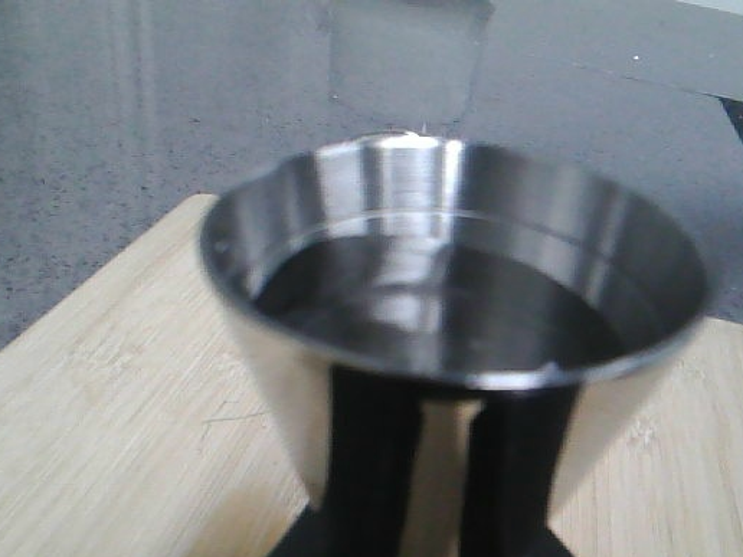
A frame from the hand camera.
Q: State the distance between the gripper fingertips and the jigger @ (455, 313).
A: 45 millimeters from the fingertips.
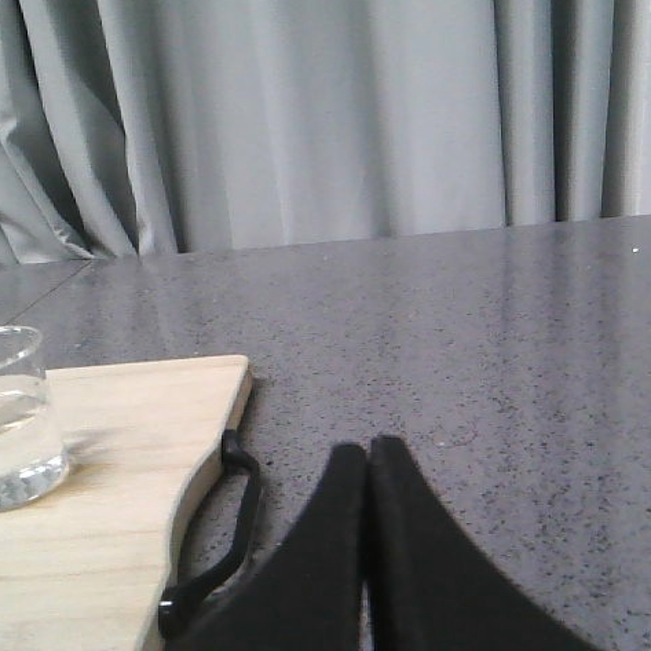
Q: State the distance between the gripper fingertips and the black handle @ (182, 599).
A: 140 millimeters from the fingertips.
